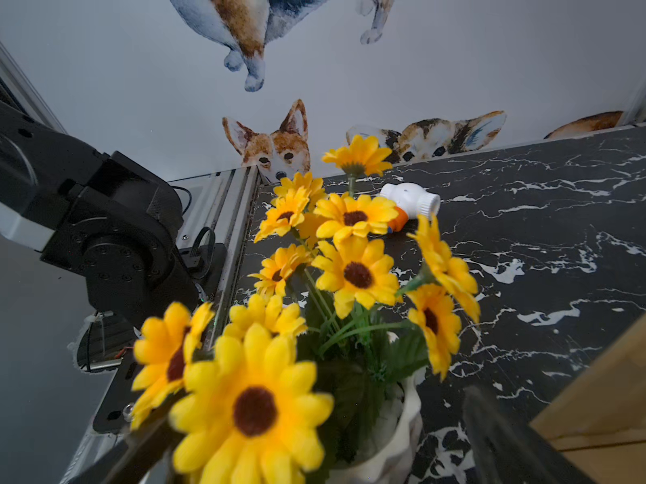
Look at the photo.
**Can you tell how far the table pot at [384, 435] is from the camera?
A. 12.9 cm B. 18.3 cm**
A

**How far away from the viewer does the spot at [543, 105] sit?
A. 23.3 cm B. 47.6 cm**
B

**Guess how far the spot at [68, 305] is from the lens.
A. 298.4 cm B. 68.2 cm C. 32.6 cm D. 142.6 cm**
C

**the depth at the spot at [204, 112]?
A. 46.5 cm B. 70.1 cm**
A

